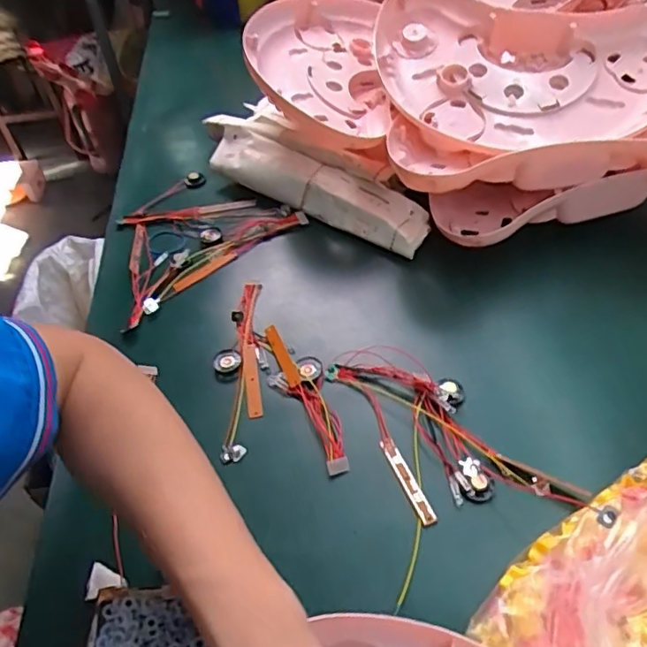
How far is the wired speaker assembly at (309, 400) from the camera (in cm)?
52.9
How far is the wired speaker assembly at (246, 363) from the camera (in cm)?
56.6
